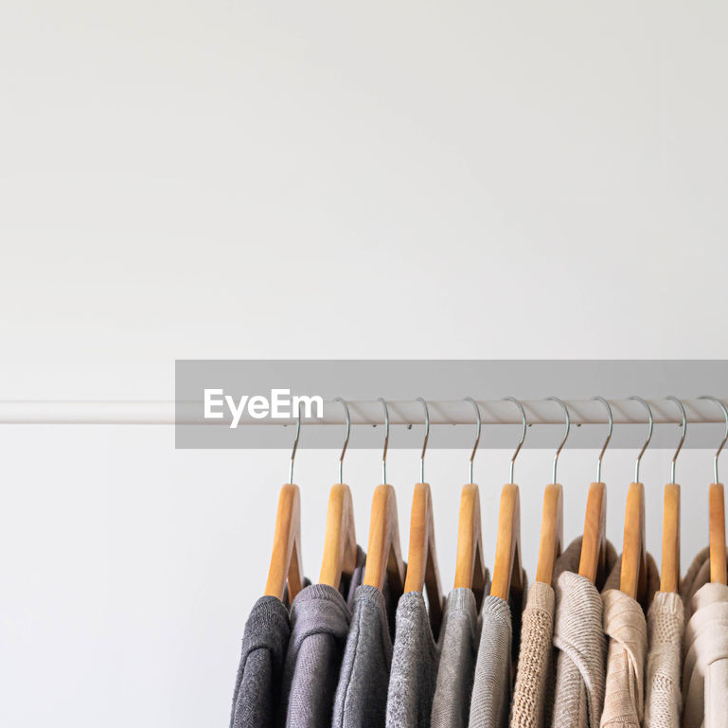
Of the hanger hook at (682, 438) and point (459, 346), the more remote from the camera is point (459, 346).
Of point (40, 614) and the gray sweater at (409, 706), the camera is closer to the gray sweater at (409, 706).
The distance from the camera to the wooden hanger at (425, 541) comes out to 1.57 metres.
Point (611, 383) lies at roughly 2.08 metres from the camera.
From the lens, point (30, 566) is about 2.13 metres away.
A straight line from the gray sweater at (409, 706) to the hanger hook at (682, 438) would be 0.43 metres long.
